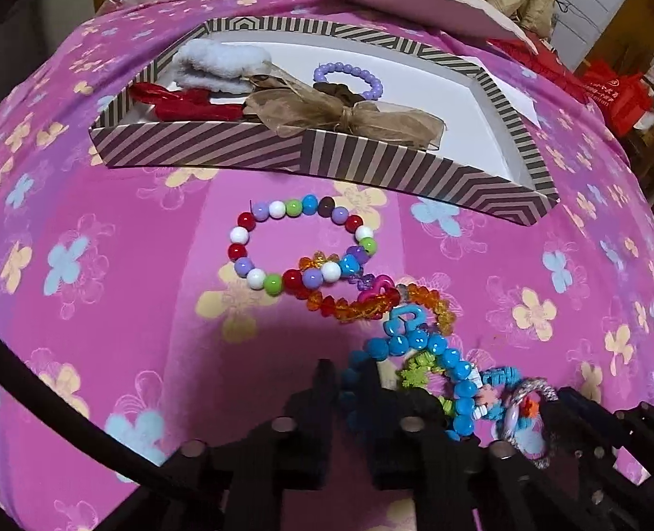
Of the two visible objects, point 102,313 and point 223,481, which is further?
point 102,313

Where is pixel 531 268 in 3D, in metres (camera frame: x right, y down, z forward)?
(0.148, -0.001, 0.177)

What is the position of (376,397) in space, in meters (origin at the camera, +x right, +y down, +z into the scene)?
(0.017, 0.045, 0.093)

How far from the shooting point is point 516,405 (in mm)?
116

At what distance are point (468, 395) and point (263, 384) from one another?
9.4 centimetres

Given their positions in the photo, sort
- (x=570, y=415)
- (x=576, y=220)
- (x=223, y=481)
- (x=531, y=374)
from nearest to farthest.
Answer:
(x=223, y=481)
(x=570, y=415)
(x=531, y=374)
(x=576, y=220)

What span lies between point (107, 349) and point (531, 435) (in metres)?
0.24

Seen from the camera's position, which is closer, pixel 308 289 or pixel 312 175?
pixel 308 289

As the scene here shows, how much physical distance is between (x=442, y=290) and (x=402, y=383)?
59 mm

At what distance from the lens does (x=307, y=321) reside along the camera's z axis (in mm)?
137

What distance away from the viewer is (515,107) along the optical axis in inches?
11.12

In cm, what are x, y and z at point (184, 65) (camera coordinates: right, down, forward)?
(-11.3, -15.8, 17.1)

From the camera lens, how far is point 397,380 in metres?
0.13

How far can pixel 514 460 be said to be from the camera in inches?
2.11

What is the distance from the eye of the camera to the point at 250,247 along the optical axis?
0.496ft

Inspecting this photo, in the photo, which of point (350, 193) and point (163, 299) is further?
point (350, 193)

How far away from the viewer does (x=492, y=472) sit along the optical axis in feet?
0.17

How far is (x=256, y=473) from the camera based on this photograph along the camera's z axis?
0.06 meters

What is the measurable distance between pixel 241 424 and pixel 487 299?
5.97 inches

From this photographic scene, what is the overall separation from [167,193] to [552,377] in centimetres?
27.4

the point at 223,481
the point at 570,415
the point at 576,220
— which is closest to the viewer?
the point at 223,481

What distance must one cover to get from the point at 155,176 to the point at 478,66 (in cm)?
36.1

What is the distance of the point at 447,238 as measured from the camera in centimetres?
17.4
